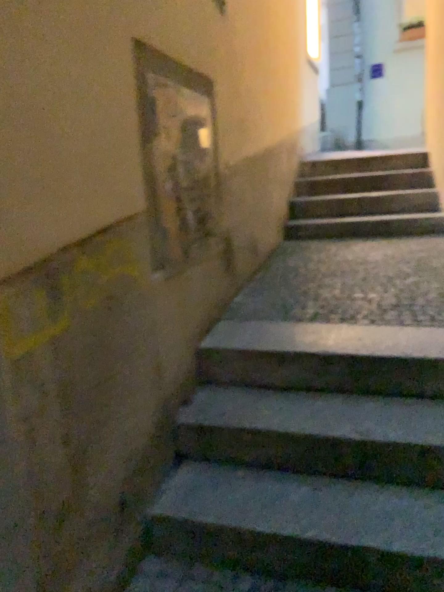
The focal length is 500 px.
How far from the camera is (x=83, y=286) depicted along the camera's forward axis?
1.44 metres

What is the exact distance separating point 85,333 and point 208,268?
1299 mm

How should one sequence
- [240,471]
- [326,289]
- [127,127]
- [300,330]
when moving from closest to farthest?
[127,127]
[240,471]
[300,330]
[326,289]

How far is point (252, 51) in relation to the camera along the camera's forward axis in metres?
3.79

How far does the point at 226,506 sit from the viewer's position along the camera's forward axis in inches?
67.9

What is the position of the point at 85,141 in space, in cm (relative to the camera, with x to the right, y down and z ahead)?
(-39, -43, 144)

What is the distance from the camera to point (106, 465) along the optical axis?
1.57 meters

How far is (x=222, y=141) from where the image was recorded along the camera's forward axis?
2936 millimetres

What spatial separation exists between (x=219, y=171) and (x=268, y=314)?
2.98 feet

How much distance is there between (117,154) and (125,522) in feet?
4.04

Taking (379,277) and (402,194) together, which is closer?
(379,277)

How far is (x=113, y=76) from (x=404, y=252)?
2.63 metres

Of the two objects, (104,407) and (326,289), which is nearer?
(104,407)

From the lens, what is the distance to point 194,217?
8.04ft

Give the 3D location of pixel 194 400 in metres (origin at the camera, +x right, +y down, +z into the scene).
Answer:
(-0.11, 0.46, 2.09)

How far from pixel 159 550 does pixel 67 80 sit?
1475 mm

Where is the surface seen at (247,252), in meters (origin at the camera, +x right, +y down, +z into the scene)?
(0.19, -0.26, 3.52)

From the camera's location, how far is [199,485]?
1835 millimetres

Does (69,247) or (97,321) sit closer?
(69,247)

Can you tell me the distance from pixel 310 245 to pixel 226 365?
7.27 feet

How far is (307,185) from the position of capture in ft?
16.3

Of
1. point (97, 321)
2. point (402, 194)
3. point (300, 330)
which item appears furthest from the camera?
point (402, 194)

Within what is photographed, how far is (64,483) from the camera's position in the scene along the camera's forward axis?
1346mm
